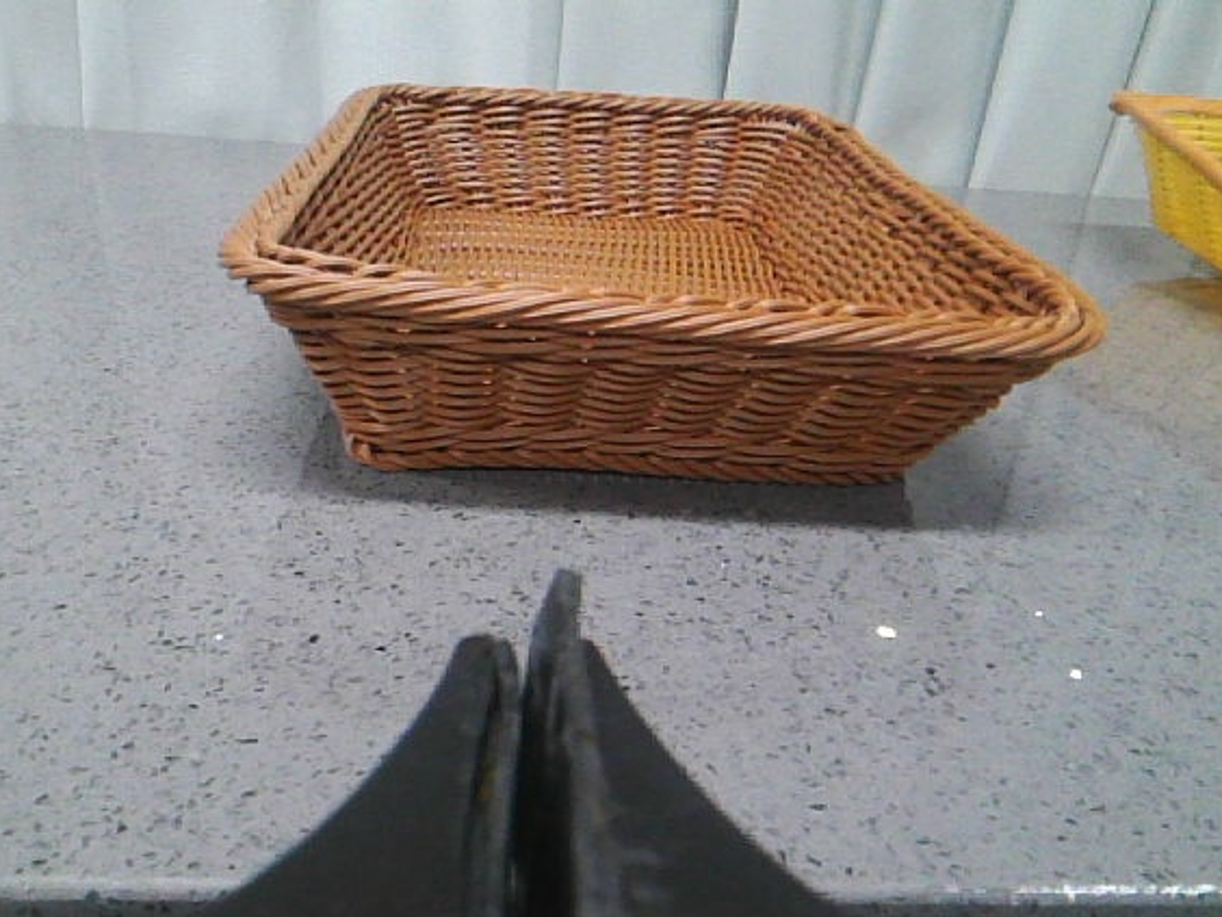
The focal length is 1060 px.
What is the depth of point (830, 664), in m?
0.25
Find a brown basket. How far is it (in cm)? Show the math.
Location: (651, 356)
Opposite edges: (227, 271), (1091, 300)
Size in the image = sqrt((1091 - 227)**2 + (300 - 271)**2) = 864 px
Physical size ~ 23.4 cm
Distance from the camera = focal length * physical size / size in the image = 1060 * 23.4 / 864 = 28.7 cm
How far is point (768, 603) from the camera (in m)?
0.27
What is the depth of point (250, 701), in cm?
22.2
